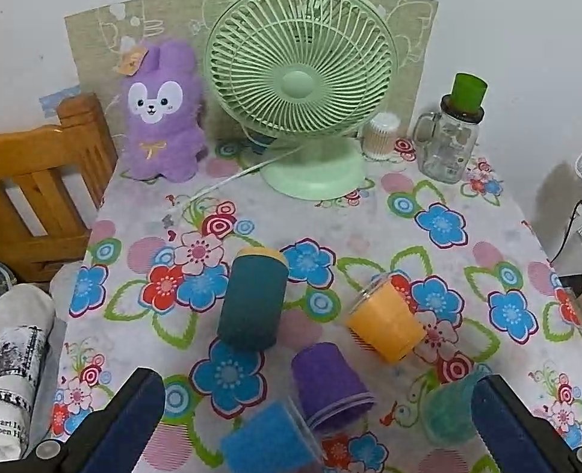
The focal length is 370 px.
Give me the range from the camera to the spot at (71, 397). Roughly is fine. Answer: 35 cm from the camera.
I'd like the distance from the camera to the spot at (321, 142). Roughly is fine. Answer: The depth is 62 cm.
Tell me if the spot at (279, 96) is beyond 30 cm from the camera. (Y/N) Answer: Y
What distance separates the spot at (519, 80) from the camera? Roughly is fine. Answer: Roughly 59 cm.
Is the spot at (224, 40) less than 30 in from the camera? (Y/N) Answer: Y
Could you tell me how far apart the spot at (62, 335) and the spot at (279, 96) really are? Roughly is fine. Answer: Approximately 57 cm.
